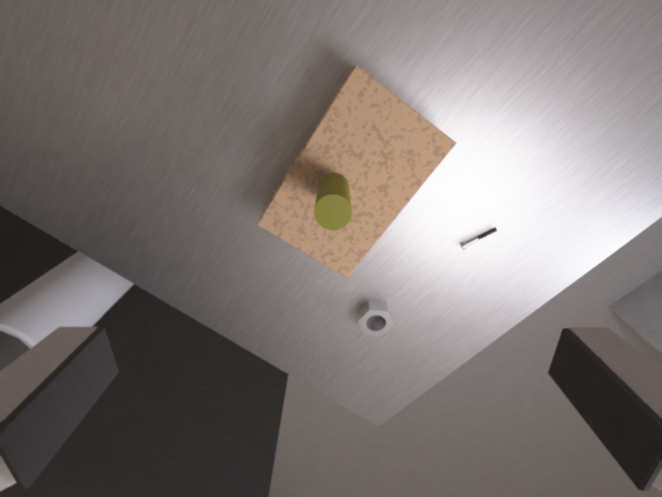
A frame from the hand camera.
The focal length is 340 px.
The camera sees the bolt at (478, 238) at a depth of 32 cm.
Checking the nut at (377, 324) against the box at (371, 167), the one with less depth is the box.
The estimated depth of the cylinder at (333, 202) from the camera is 21 cm.
